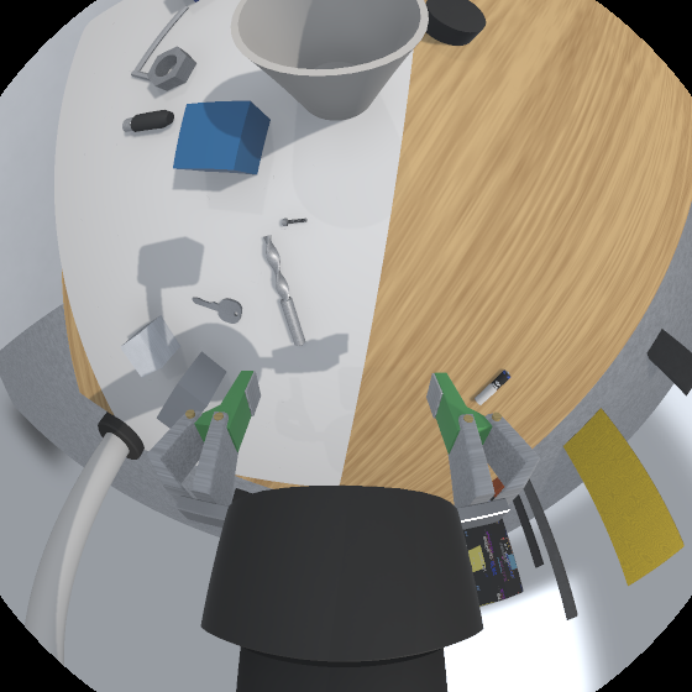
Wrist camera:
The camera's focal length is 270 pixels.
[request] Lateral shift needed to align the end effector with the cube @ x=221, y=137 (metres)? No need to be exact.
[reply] About 0.07 metres left.
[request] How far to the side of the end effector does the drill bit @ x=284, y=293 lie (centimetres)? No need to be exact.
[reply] My estimate is 4 centimetres left.
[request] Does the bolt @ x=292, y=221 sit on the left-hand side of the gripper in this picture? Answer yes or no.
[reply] Yes.
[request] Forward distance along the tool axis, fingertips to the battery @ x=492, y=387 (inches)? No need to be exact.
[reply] 3 inches in the pointing direction.
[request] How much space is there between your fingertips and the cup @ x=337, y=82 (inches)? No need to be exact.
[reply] That's about 6 inches.
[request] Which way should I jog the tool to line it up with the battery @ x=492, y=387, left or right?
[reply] I'd say right.
